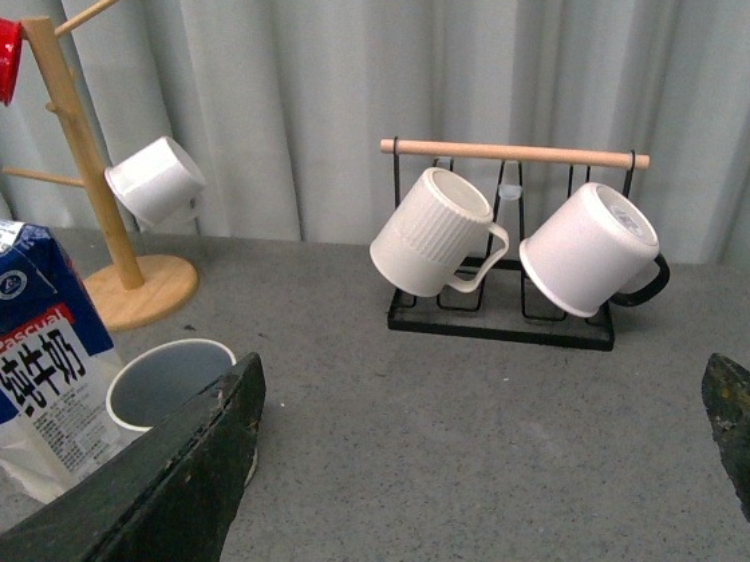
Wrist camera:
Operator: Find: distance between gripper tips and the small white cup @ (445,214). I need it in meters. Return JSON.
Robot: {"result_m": 0.357}
